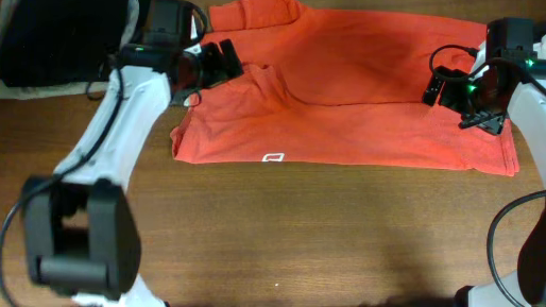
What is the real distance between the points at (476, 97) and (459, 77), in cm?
6.4
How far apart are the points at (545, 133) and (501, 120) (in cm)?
29.1
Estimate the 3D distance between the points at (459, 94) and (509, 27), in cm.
14.4
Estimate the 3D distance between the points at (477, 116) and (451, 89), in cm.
6.0
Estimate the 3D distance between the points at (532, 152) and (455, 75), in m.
0.251
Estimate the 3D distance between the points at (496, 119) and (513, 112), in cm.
19.7
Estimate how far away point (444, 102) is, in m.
0.774
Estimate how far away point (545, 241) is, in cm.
46.2
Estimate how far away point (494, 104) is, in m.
0.695
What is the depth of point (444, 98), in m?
0.775
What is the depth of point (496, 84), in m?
0.618
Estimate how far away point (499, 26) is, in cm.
69.3
